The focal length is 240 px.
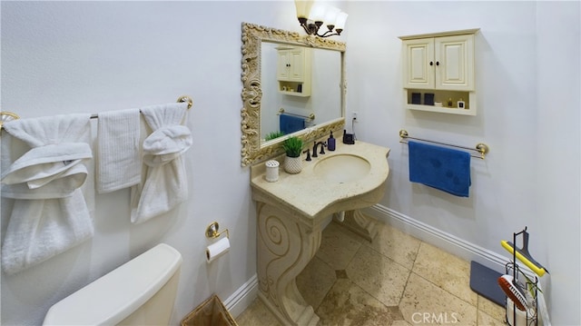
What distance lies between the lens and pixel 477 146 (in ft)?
5.45

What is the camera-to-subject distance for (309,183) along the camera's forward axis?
1386 millimetres

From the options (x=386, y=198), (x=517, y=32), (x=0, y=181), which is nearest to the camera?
(x=0, y=181)

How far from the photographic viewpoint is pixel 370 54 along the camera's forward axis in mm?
2059

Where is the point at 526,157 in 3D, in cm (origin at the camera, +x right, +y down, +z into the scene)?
(146, -3, 150)

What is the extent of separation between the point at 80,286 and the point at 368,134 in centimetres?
212

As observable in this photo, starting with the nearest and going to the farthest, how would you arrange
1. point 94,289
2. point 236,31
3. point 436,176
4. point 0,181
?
point 0,181, point 94,289, point 236,31, point 436,176

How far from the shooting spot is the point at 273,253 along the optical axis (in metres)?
1.45

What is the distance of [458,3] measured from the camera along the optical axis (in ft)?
5.24

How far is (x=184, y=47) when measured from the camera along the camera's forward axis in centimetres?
100

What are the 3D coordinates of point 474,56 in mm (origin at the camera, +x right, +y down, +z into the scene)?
(1170, -676, 1541)

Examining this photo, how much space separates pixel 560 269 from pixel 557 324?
0.79ft

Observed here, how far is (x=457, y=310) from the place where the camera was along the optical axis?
151 centimetres

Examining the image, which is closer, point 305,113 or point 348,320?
point 348,320

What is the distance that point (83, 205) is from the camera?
2.56ft

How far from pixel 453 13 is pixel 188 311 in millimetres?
2442

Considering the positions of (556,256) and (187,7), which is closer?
(187,7)

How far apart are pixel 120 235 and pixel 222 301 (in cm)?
78

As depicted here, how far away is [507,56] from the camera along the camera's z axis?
4.80 ft

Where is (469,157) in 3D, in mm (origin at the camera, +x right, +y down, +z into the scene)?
(1238, -38, 1672)

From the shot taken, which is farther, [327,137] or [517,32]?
[327,137]

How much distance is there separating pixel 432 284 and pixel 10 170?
2189 millimetres

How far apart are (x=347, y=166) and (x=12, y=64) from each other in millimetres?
1707
